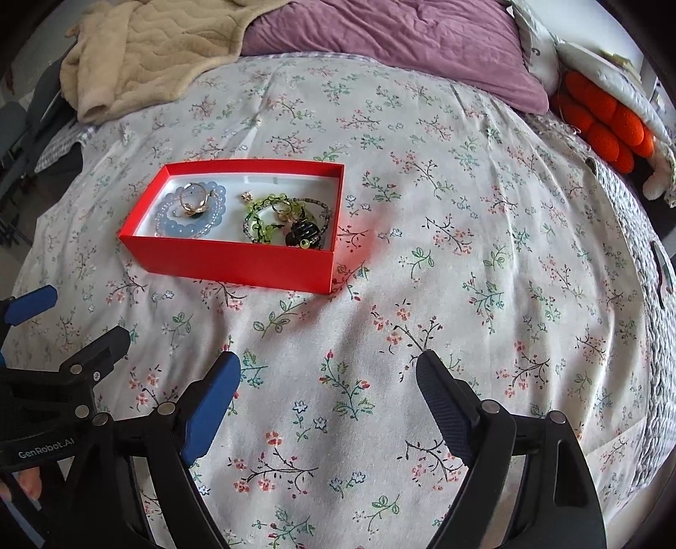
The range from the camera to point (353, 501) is thirteen centimetres.
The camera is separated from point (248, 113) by thirty-two centimetres.
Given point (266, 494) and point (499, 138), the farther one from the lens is point (499, 138).
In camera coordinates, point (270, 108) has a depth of thirty-two centimetres.
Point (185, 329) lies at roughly nineteen centimetres from the camera.
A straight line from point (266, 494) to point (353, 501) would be six centimetres long.
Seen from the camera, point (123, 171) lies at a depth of twenty-nine centimetres.
